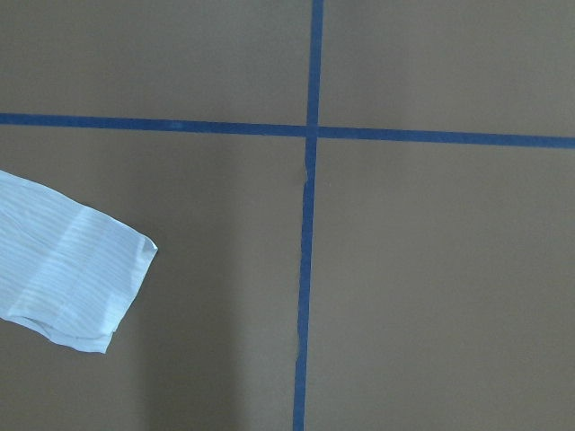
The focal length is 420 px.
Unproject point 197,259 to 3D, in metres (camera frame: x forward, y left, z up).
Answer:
(0.370, 0.081, -0.041)

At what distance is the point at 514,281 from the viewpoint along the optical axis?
14.67 inches

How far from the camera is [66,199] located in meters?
0.367

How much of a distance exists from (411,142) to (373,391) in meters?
0.225

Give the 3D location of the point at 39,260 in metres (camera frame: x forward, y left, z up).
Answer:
(0.367, 0.220, -0.041)

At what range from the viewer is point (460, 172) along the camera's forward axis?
37.1 centimetres

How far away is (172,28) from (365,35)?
0.171m

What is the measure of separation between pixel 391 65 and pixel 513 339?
10.62 inches

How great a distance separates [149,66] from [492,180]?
1.053ft

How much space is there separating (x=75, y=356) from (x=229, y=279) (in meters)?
0.154

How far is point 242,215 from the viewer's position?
14.54 inches

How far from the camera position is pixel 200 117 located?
0.368m

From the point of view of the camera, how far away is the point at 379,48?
0.368 m

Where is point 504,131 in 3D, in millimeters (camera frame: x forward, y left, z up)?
(371, -193, 74)

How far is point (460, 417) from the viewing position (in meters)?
0.374

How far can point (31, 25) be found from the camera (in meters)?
0.365

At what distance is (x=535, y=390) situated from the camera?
14.72 inches

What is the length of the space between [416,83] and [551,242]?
0.187 metres
